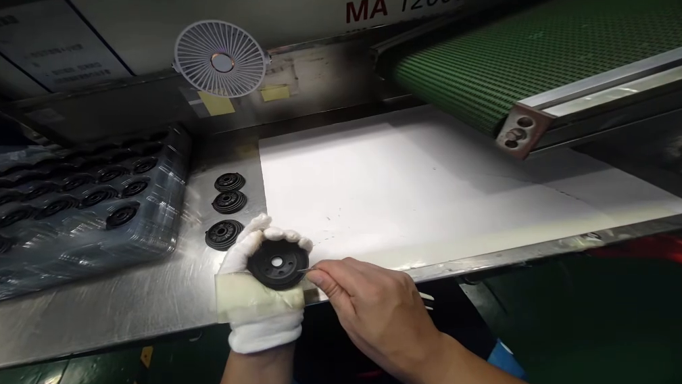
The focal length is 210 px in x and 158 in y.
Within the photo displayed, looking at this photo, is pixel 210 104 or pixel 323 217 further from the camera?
pixel 210 104

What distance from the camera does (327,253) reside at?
1.055ft

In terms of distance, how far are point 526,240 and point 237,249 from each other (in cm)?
36.8

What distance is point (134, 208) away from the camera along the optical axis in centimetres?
29.5

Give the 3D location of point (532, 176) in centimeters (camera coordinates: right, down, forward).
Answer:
(30.8, -3.9, 42.1)

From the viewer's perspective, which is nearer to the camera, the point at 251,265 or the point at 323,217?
the point at 251,265

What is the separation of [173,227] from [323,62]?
0.580 m

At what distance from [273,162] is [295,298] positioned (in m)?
0.346

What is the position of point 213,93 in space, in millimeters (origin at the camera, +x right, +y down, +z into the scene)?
(-238, -244, 332)

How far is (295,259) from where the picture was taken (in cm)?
24.8

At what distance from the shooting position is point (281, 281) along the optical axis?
231 mm

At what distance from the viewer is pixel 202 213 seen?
44.3 cm

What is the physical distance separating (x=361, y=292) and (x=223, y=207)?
0.293 metres

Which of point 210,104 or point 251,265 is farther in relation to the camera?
point 210,104

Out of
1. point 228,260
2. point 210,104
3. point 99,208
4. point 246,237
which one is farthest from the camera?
point 210,104

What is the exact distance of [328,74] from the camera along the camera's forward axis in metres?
0.516

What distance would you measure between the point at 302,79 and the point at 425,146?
14.36 inches

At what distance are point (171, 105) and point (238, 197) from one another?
411 millimetres

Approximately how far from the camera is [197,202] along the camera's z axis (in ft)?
1.450

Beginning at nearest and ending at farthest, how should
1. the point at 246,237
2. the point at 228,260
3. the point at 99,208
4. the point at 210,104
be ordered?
1. the point at 228,260
2. the point at 246,237
3. the point at 99,208
4. the point at 210,104

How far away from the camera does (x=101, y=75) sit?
0.355 metres

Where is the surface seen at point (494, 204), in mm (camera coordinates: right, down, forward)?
(227, 19, 385)

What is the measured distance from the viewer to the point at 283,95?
506 millimetres
